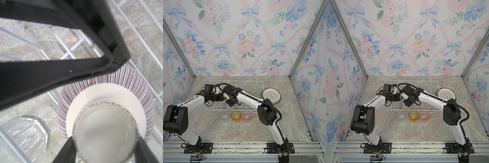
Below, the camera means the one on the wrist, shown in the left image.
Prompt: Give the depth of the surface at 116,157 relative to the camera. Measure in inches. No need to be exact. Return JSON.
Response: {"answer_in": 3}

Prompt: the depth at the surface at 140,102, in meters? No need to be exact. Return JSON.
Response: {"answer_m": 0.09}

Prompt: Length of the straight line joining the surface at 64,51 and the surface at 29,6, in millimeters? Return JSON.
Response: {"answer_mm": 104}

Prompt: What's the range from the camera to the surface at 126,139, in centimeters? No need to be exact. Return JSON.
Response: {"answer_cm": 8}

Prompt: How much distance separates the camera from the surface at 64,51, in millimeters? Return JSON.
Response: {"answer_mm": 172}

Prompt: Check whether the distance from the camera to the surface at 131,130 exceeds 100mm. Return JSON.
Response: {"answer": false}

